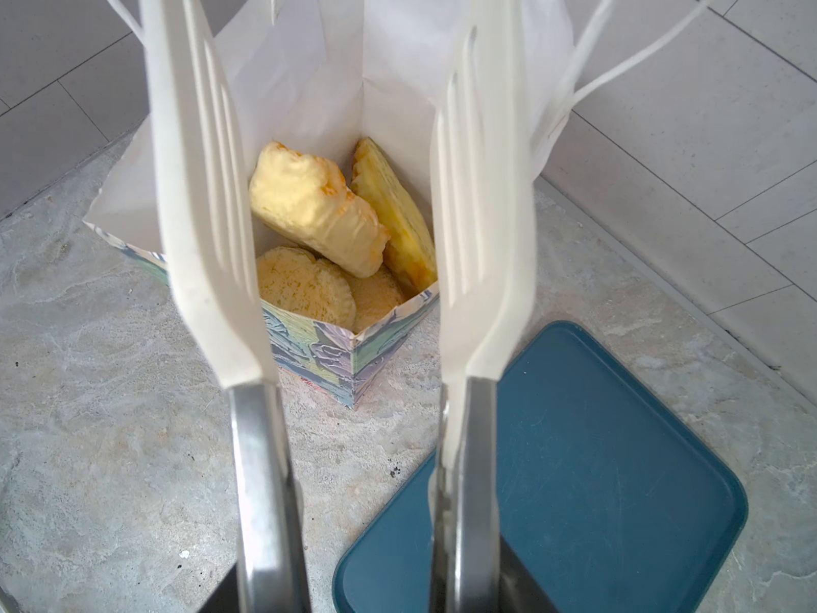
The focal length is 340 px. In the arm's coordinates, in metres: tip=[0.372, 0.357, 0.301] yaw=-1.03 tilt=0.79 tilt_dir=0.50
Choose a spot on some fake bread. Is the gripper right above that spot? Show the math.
Fake bread: pixel (316, 212)
Where the gripper would land: (354, 474)
Error right in the picture ≈ -0.026 m
Error up in the picture ≈ 0.146 m
Picture right, in the arm's axes = (cos(yaw), sin(yaw)) = (cos(-1.03), sin(-1.03)) = (0.515, -0.857)
Picture up, in the arm's axes = (-sin(yaw), cos(yaw)) = (0.857, 0.515)
Move = error right · picture right + error up · picture up = -0.026 · (0.515, -0.857) + 0.146 · (0.857, 0.515) = (0.112, 0.097) m
Goal = tip + move = (0.372, 0.357) + (0.112, 0.097) = (0.484, 0.454) m
Distance to move = √(0.112² + 0.097²) = 0.148 m
Lined up (within 0.02 m)? 0.148 ≥ 0.02, so no
